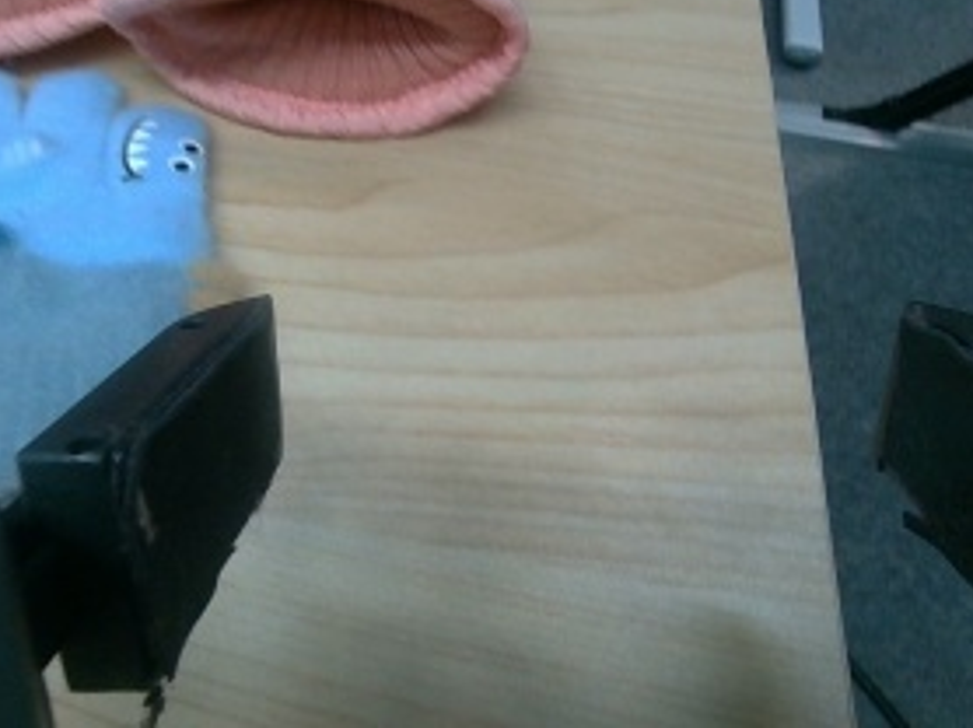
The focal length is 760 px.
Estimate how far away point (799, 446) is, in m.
0.136
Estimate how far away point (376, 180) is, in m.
0.178
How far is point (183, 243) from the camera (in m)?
0.150
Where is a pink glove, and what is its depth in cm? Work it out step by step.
Position in the image: (309, 1)
Endpoints: (106, 12), (516, 12)
Size in the image = 516 - 106 = 410 px
Actual size ~ 9.5 cm
Distance from the camera = focal length * actual size / size in the image = 760 * 9.5 / 410 = 17.6 cm
